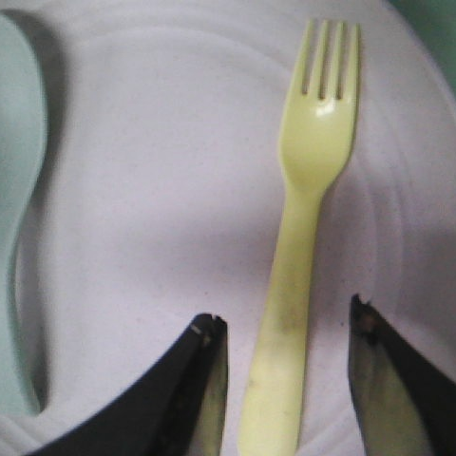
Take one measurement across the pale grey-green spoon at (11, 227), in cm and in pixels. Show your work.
Actual size ≈ 14.5 cm
Endpoints: (11, 22), (11, 412)
Size in pixels = 412 − 22 = 390 px
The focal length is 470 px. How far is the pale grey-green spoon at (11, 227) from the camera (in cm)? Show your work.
Distance = focal length × actual size / size in pixels = 470 × 14.5 / 390 = 17.5 cm
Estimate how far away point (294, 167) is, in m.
0.163
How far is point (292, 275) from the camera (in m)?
0.164
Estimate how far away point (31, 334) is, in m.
0.183
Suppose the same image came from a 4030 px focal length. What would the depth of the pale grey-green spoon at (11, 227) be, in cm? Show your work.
Distance = focal length × actual size / size in pixels = 4030 × 14.5 / 390 = 149.8 cm
